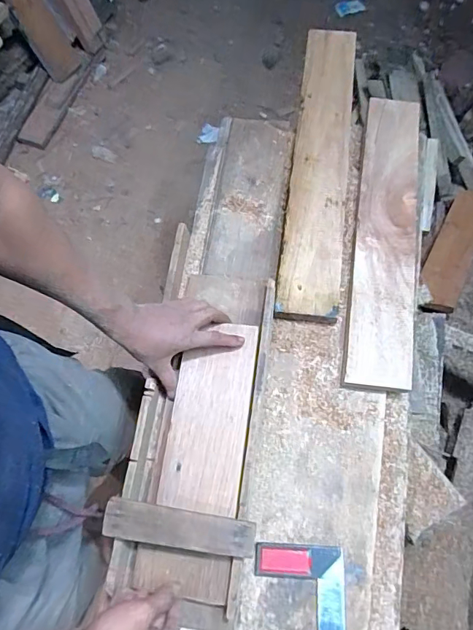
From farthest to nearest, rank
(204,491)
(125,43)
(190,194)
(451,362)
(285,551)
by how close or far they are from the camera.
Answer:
(125,43), (190,194), (451,362), (285,551), (204,491)

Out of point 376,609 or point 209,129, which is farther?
point 209,129

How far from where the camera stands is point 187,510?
1.938ft

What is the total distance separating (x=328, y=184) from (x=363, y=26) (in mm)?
1619

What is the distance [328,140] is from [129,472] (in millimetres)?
723

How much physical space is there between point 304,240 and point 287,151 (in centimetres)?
22.2

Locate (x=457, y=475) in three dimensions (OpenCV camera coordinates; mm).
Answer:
(526, 382, 1094)

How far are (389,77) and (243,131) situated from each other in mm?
1096

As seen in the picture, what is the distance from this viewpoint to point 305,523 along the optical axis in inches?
26.70

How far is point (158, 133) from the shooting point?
174.1 centimetres

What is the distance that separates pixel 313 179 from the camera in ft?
2.900

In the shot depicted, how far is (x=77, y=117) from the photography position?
1.707m

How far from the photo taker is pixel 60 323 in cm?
137.4

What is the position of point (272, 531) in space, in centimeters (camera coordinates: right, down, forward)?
(5.3, 31.8, 67.5)

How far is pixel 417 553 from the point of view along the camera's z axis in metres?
1.029

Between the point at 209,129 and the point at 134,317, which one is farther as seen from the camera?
the point at 209,129

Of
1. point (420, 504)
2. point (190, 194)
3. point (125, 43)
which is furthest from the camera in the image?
point (125, 43)

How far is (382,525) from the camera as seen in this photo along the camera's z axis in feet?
2.262

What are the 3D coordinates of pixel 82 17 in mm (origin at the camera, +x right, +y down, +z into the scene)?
(-572, -1105, 1701)

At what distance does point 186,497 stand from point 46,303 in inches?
36.94

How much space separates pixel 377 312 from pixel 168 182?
1.073 meters

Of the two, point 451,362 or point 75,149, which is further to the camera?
point 75,149

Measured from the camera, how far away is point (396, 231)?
832 millimetres
